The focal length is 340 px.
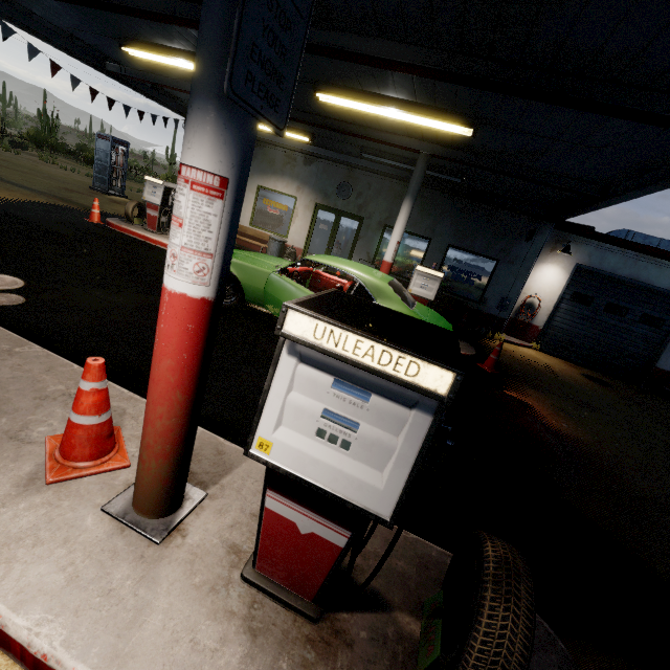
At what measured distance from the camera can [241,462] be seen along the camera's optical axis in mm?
2551

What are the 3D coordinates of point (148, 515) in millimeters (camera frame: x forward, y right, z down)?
(1897, -1058, 1023)

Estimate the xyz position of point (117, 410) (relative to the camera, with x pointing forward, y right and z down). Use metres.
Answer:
(2.67, -1.73, 0.60)

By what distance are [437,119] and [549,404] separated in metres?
5.78

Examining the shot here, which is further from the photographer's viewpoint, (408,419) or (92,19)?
(92,19)

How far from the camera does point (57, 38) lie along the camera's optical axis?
27.0 ft

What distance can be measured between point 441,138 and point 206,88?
712 centimetres

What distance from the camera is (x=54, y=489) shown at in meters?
1.93

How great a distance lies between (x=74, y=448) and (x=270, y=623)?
4.98 ft

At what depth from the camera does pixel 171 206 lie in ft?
32.9

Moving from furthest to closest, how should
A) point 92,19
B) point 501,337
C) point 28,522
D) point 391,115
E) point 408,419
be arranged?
point 501,337 > point 92,19 > point 391,115 > point 28,522 > point 408,419

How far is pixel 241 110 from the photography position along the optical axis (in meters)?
1.30

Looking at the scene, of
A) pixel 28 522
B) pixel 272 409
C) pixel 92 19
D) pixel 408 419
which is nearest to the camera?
pixel 408 419

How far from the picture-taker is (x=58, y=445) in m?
2.15

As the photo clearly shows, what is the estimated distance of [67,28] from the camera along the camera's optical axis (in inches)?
301

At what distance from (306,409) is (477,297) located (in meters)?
11.5

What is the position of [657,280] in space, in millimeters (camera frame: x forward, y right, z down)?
(10641, 10258, -1746)

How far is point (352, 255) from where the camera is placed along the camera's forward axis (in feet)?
40.8

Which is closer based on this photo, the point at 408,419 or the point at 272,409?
the point at 408,419

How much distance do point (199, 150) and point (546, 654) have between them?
3.11m

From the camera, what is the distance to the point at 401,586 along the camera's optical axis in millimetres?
2004

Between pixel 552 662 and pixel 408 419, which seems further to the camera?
pixel 552 662

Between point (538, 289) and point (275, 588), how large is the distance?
1273 centimetres
